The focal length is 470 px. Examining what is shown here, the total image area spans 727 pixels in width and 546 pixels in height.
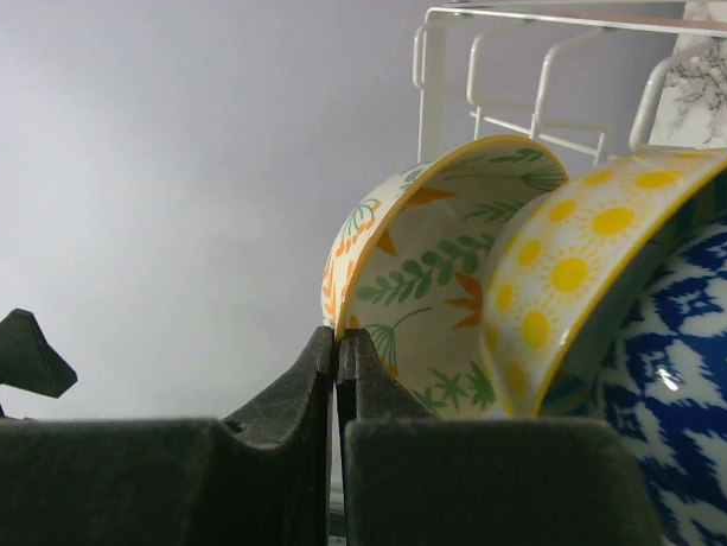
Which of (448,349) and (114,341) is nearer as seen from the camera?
(448,349)

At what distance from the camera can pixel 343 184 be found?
0.523m

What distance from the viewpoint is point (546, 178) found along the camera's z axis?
17.9 cm

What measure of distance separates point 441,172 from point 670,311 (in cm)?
9.0

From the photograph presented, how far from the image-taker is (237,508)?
3.9cm

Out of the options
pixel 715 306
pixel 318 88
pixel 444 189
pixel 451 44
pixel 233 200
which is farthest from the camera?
pixel 233 200

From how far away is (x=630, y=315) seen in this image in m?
0.113

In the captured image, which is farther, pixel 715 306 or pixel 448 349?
pixel 448 349

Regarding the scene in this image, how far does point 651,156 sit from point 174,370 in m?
0.685

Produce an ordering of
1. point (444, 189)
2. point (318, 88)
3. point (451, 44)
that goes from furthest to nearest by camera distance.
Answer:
point (318, 88)
point (451, 44)
point (444, 189)

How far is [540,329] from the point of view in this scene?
0.116m

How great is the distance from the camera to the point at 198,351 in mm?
663

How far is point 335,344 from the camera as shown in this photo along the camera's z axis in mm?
128

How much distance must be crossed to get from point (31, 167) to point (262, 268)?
0.305m

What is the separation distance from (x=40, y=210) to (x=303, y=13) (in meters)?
0.415

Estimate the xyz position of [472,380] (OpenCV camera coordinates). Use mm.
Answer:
(45, 45, 193)

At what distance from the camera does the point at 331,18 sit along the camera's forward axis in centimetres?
44.8

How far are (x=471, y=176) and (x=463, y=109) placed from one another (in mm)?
328

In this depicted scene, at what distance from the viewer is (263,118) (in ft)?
1.638

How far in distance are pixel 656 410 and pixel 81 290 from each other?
2.317 feet

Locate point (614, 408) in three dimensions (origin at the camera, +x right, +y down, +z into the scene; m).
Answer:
(0.059, 0.032, 0.109)

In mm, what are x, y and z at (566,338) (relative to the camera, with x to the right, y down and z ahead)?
(46, 15, 106)
